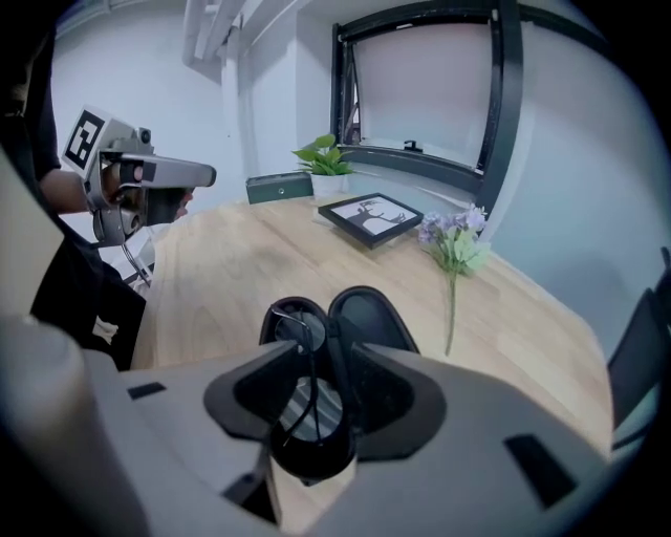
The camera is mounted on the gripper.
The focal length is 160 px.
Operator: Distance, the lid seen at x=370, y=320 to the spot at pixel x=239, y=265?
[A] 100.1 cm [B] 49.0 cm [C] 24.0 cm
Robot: C
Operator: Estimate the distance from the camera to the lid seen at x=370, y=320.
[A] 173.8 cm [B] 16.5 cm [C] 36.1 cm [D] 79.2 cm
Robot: B
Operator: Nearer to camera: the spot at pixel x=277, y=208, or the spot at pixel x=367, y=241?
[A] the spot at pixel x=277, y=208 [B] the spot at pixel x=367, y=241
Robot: B
